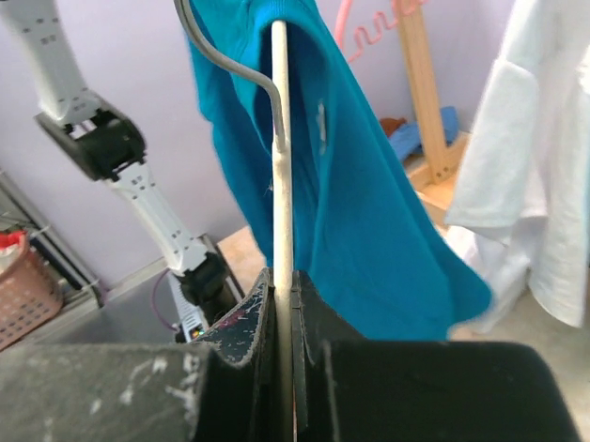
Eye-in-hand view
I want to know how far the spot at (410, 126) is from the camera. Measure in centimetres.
approx. 91.8 cm
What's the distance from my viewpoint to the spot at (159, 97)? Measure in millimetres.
approx. 795 mm
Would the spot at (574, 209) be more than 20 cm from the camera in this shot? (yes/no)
yes
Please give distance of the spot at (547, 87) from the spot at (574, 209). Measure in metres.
approx. 0.105 m
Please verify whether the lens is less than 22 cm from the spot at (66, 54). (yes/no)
no
